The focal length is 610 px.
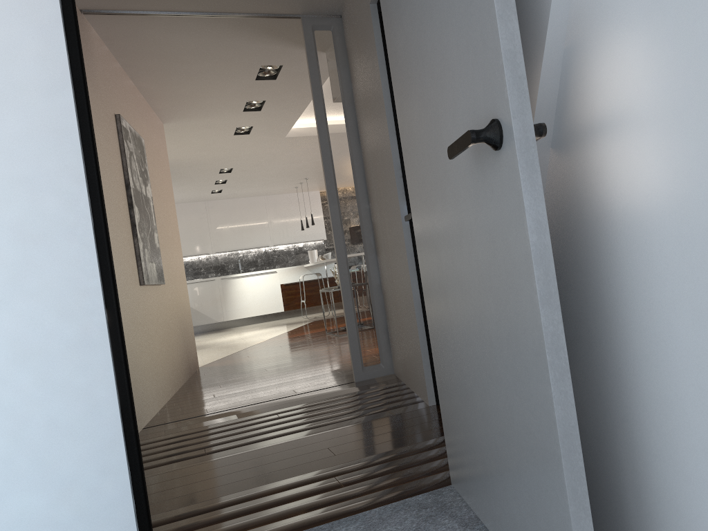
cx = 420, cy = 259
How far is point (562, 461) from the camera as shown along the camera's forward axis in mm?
1085

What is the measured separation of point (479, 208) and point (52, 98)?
1157 millimetres

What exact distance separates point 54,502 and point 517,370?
122 cm

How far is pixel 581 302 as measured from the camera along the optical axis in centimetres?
131

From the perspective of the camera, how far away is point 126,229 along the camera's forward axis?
3.93m

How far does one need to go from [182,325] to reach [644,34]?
17.5 feet

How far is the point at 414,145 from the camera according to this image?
5.99 ft

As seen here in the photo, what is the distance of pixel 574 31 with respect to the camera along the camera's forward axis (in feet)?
3.86

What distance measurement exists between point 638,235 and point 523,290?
0.23 meters

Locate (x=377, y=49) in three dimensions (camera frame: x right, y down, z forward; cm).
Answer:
(-22, -108, 314)

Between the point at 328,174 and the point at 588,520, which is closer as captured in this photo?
the point at 588,520

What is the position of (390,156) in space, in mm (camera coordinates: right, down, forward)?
(-160, -539, 3185)

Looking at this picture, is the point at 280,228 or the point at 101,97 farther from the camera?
the point at 280,228

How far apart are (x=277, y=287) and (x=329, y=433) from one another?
9338 mm

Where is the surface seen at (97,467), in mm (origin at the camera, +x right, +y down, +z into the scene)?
(-837, 538, 1571)

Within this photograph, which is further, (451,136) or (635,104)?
(451,136)

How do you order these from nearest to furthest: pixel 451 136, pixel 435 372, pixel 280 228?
pixel 451 136 < pixel 435 372 < pixel 280 228

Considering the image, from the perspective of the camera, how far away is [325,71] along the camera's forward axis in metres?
4.16

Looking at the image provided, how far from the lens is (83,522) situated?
1553 millimetres

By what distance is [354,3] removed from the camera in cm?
360

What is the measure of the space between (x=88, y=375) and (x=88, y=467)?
0.76 feet

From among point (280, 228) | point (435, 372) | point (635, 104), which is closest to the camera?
point (635, 104)

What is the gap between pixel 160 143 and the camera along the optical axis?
584 cm
